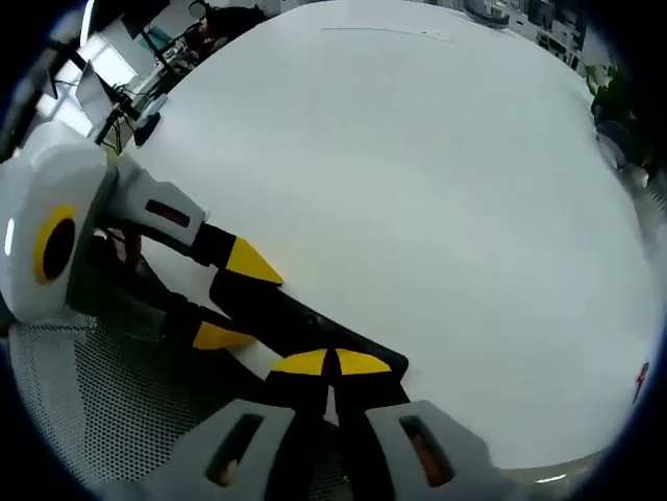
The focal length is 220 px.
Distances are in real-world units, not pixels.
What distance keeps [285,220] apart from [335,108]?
0.138 meters

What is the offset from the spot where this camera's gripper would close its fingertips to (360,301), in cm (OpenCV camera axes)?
(0.7, -2.2, 1.4)

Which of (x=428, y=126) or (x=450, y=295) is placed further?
(x=428, y=126)

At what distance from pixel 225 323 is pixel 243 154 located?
0.171 meters

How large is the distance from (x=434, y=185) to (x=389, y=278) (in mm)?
82

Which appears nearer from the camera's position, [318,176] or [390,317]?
[390,317]

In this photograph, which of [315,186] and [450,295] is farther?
[315,186]

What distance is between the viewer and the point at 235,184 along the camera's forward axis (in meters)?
0.196

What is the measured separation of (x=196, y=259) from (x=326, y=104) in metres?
0.205

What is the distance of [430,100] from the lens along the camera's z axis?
0.180 m

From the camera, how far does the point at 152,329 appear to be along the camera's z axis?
8.9 centimetres

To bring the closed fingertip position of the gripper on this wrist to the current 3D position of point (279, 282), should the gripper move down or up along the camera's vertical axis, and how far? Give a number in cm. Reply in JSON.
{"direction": "up", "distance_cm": 3.4}

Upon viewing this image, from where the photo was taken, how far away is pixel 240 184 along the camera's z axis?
19.4 cm

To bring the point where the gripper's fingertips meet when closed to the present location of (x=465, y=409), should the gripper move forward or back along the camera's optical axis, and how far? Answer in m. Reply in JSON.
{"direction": "back", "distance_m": 0.025}

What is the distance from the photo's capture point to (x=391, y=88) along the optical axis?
0.642ft

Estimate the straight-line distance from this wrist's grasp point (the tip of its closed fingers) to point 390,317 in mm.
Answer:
30

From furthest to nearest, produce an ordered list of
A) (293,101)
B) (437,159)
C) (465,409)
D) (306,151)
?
(293,101) > (306,151) > (437,159) > (465,409)

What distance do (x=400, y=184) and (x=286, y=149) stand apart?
114 millimetres

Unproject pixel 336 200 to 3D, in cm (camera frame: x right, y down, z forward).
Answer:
(0.3, -3.9, 16.7)

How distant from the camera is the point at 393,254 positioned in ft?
0.480

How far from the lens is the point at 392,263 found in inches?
5.69

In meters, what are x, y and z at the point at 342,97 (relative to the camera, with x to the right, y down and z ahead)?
(0.012, -0.173, 0.204)

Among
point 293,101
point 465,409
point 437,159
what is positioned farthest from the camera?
point 293,101

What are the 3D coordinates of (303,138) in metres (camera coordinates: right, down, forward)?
(-0.027, -0.110, 0.194)

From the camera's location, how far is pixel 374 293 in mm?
141

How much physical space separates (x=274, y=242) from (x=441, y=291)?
0.127m

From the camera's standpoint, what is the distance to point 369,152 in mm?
174
